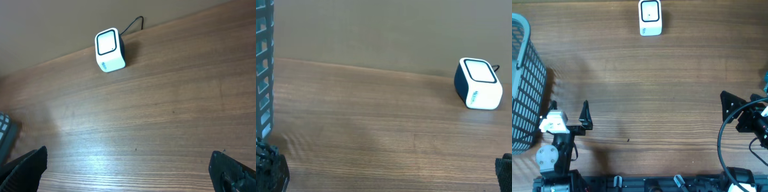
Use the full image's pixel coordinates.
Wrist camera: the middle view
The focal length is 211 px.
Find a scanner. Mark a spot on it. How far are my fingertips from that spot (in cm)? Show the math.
Where the fingertips would meet: pixel (393, 165), depth ≈ 9.5 cm
Scanner: pixel (479, 83), depth ≈ 48.7 cm
Forward = object depth − fingertip depth = 48.7 − 9.5 = 39.2 cm
Right of the fingertips ≈ 19.6 cm
Down from the fingertips ≈ -5.3 cm
Total distance = √(forward² + right² + down²) = √(39.2² + 19.6² + (-5.3)²) = 44.1 cm
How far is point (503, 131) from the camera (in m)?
0.44
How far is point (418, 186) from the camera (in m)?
0.29
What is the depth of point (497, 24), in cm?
58.3
